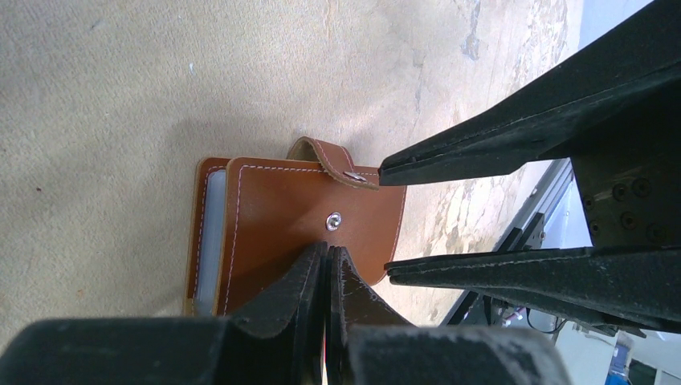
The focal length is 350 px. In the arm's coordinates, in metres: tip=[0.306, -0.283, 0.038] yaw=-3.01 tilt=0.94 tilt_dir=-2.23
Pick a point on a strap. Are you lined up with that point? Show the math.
Strap: at (331, 157)
Spot straight below the gripper: (282, 233)
Gap right in the image ≈ 0.006 m
Gap up in the image ≈ 0.041 m
Image right, in the arm's axes = (cos(yaw), sin(yaw)) = (cos(-3.01), sin(-3.01)) = (-0.991, -0.131)
Image up, in the arm's axes = (-sin(yaw), cos(yaw)) = (0.131, -0.991)
Move = gap right × image right + gap up × image up = 0.006 × (-0.991, -0.131) + 0.041 × (0.131, -0.991) = (-0.001, -0.041) m
Goal = tip + move = (0.306, -0.283) + (-0.001, -0.041) = (0.305, -0.324) m
Distance to move = √((-0.001)² + (-0.041)²) = 0.041 m
Lined up (within 0.02 m)? 0.041 ≥ 0.02, so no
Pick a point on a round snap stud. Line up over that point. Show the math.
Round snap stud: at (333, 220)
Spot straight below the gripper: (282, 233)
Gap right in the image ≈ 0.008 m
Gap up in the image ≈ 0.012 m
Image right, in the arm's axes = (cos(yaw), sin(yaw)) = (cos(-3.01), sin(-3.01)) = (-0.991, -0.131)
Image up, in the arm's axes = (-sin(yaw), cos(yaw)) = (0.131, -0.991)
Move = gap right × image right + gap up × image up = 0.008 × (-0.991, -0.131) + 0.012 × (0.131, -0.991) = (-0.006, -0.013) m
Goal = tip + move = (0.306, -0.283) + (-0.006, -0.013) = (0.300, -0.296) m
Distance to move = √((-0.006)² + (-0.013)²) = 0.014 m
Lined up before moving (within 0.02 m)? 0.014 < 0.02, so yes
